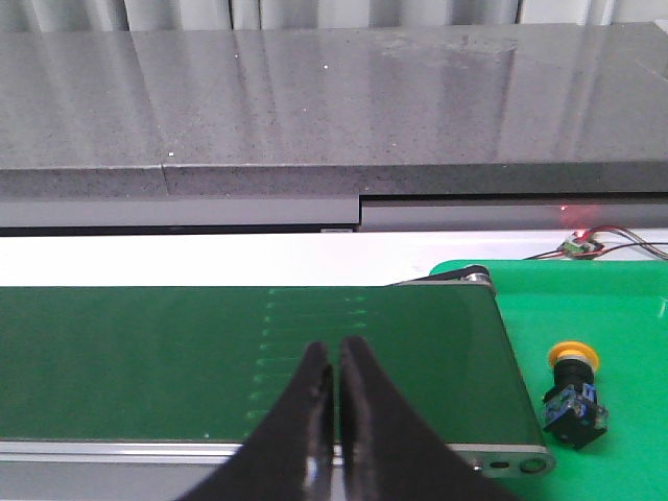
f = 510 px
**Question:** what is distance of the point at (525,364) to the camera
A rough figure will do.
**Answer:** About 0.45 m

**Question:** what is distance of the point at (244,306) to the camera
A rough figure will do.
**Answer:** About 0.42 m

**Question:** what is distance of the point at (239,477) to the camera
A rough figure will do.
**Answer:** About 0.07 m

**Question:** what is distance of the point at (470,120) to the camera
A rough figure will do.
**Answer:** About 0.66 m

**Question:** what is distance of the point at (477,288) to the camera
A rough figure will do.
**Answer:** About 0.43 m

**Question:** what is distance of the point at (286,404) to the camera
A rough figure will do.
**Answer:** About 0.09 m

